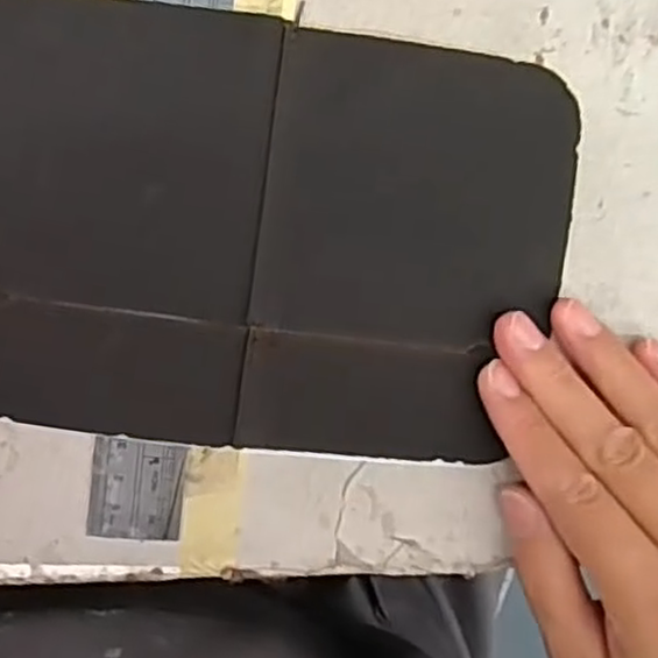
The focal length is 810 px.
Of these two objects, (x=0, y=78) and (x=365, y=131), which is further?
(x=365, y=131)

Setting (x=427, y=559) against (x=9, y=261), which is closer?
(x=9, y=261)

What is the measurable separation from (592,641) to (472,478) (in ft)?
0.187

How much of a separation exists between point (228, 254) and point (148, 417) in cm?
5.6

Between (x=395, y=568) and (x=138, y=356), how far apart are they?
107 millimetres

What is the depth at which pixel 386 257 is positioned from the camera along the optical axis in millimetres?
262

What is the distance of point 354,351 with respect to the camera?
0.859 ft

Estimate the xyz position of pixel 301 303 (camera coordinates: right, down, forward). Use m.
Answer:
(-0.009, -0.008, 0.257)

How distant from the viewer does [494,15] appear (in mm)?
257

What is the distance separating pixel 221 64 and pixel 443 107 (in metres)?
0.073

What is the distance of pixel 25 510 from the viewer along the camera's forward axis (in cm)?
25.1

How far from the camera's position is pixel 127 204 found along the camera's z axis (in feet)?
0.801

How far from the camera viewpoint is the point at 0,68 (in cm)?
22.9

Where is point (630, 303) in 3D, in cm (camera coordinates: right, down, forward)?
(9.9, -0.9, 28.1)

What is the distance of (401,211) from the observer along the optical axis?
0.263m

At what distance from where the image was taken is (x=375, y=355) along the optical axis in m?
0.263

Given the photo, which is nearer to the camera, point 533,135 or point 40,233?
point 40,233

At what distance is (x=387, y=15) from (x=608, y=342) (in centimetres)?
12.5

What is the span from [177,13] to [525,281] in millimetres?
141

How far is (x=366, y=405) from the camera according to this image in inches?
10.38

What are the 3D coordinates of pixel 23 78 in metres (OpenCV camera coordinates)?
(-0.092, -0.076, 0.231)
